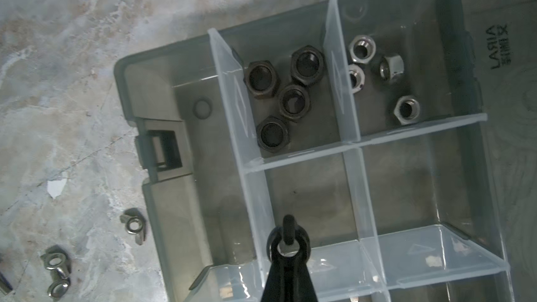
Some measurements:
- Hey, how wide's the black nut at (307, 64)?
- 0.9in
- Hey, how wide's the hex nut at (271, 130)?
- 0.9in
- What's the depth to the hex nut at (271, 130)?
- 6.2in
